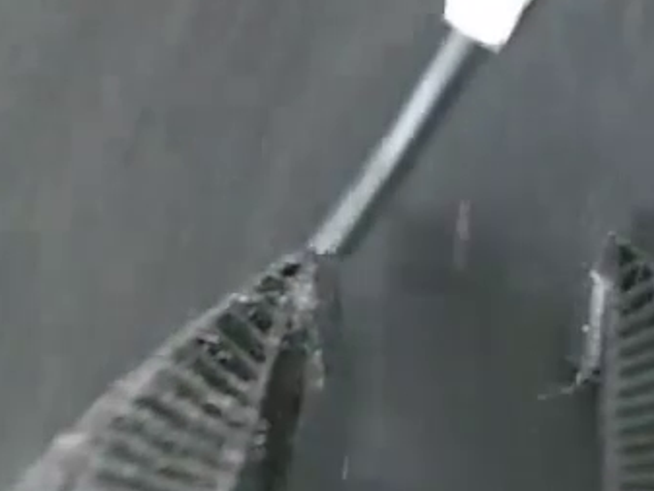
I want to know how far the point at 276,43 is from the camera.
0.136 m.

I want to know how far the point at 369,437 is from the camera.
0.148 m.

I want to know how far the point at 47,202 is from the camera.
0.146 m.

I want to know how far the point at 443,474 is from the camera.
0.148 m.

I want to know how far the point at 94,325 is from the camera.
0.149 m.

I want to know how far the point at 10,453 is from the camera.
0.156 m.

